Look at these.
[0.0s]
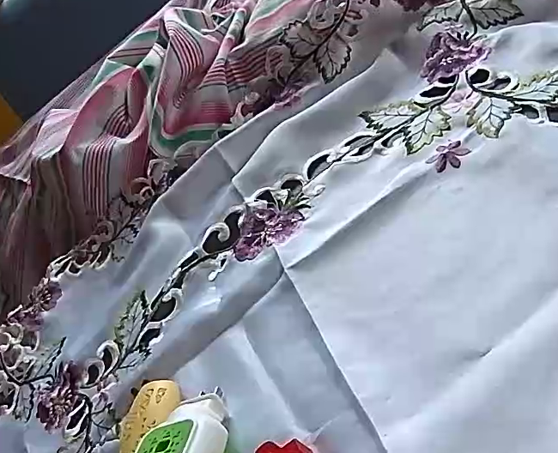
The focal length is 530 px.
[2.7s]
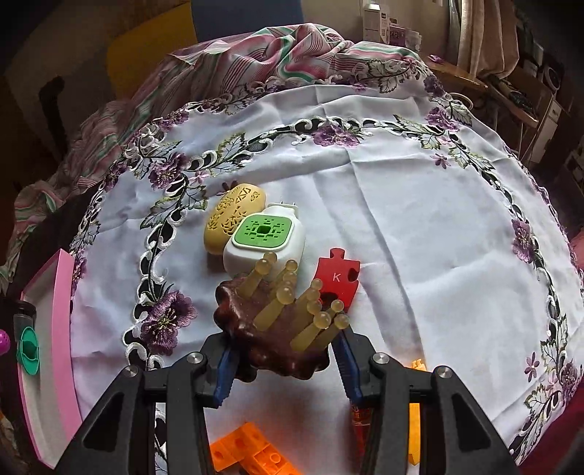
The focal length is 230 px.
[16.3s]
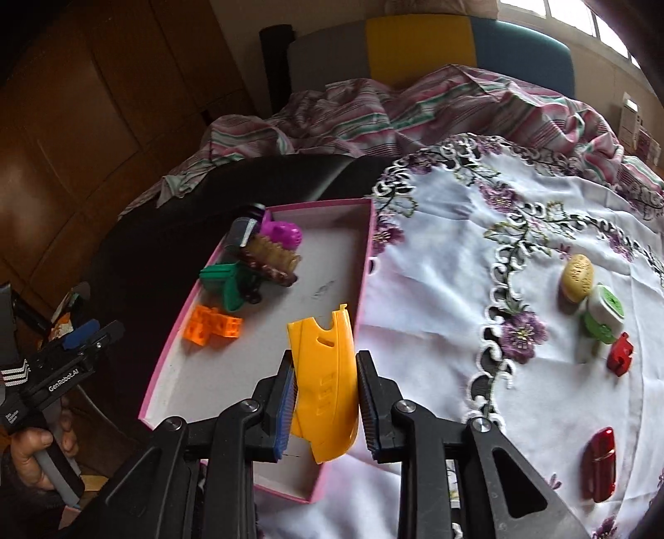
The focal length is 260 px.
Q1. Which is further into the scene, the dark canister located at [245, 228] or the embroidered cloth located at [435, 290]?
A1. The dark canister is the more distant one.

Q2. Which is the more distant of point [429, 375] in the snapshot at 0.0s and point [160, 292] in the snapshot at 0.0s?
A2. Point [160, 292] in the snapshot at 0.0s, it's more distant.

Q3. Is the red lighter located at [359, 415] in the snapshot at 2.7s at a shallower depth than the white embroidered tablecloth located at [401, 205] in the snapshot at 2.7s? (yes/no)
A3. yes

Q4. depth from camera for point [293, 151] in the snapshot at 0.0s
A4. Somewhere near 433 mm.

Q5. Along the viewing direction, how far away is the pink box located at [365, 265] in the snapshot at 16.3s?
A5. I'd say 220 mm.

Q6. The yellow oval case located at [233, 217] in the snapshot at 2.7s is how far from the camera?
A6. It's about 181 mm away.

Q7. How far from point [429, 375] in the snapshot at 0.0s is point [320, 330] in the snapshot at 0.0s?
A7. About 78 mm apart.

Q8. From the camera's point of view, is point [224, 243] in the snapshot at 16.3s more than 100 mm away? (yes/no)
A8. yes

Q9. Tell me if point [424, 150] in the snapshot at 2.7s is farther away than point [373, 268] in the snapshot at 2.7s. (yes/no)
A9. yes

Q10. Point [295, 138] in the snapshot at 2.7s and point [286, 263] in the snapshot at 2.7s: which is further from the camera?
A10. I think point [295, 138] in the snapshot at 2.7s.

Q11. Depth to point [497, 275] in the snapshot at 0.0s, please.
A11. Estimated at 249 mm.

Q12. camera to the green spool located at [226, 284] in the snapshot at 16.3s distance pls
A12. Roughly 244 mm from the viewpoint.

